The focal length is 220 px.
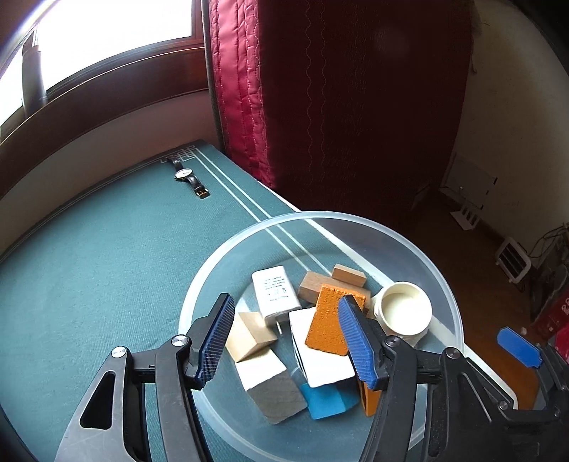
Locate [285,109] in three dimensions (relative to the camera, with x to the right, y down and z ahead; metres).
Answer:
(0.001, -0.180, 0.263)

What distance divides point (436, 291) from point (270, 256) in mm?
165

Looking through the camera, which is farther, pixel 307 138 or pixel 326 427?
pixel 307 138

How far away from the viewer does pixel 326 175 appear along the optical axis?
372 mm

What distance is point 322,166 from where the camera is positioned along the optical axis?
355 millimetres

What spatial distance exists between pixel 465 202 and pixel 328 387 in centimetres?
189.5

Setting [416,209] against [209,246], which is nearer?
[209,246]

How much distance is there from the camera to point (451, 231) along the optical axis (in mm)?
1197

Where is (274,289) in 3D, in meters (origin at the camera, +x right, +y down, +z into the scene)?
(-0.008, 0.038, 0.169)

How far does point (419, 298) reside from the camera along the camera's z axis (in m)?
0.159

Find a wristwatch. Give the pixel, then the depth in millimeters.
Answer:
(187,176), 311 millimeters

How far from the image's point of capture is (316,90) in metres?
0.261

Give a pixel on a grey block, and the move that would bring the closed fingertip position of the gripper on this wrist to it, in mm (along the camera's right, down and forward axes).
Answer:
(277, 395), offset (-4, 63, -16)

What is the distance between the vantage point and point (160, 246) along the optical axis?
8.85 inches

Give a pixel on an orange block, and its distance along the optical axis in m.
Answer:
(329, 327), 0.127 m

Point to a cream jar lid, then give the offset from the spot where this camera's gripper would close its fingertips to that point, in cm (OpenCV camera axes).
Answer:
[404, 313], offset (10.2, 2.7, 2.9)

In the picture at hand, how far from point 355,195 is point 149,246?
1.349 feet

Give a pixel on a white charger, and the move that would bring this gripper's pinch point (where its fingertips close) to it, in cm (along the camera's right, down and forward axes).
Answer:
(276, 290), offset (-0.6, 0.4, 3.7)

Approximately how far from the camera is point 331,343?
0.125 m

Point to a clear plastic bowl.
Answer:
(355,220)

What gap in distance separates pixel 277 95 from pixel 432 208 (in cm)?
157.7

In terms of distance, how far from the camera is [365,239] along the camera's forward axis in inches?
8.52

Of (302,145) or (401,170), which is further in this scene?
(401,170)
